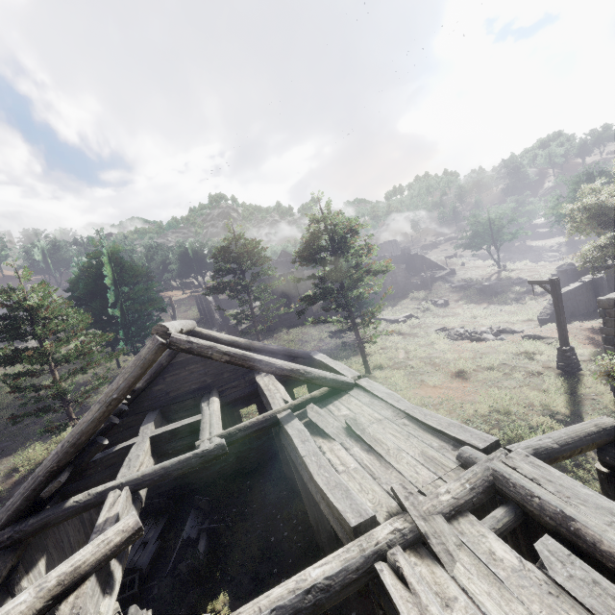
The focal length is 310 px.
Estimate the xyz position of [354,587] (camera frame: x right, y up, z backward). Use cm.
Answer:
(56, -339, -372)

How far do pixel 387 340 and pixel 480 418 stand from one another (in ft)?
44.4

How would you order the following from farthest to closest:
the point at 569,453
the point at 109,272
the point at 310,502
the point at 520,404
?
1. the point at 109,272
2. the point at 520,404
3. the point at 310,502
4. the point at 569,453

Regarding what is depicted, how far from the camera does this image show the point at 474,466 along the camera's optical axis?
15.4ft

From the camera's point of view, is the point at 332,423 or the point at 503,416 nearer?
the point at 332,423

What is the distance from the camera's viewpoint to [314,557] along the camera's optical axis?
8.94 meters

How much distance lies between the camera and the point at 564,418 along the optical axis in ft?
38.8

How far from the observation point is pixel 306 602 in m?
3.56

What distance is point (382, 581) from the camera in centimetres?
357

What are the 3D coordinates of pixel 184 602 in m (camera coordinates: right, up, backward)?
(-3.34, -8.00, -8.33)

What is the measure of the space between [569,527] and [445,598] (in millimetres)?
1665

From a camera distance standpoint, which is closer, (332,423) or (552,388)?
(332,423)

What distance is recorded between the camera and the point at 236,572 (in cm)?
893

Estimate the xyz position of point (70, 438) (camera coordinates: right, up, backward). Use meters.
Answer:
(-5.19, -2.87, -6.74)

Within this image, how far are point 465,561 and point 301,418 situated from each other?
189 inches

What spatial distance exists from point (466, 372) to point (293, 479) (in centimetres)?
1174

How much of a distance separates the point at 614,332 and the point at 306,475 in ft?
45.3

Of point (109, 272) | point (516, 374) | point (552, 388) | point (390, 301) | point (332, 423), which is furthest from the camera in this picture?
point (390, 301)

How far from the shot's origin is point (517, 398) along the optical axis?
45.4 ft

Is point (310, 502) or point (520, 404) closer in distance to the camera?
point (310, 502)

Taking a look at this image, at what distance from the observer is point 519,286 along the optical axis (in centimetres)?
3741

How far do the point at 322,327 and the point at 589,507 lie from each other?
30.2 meters

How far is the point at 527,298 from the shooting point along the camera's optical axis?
1319 inches
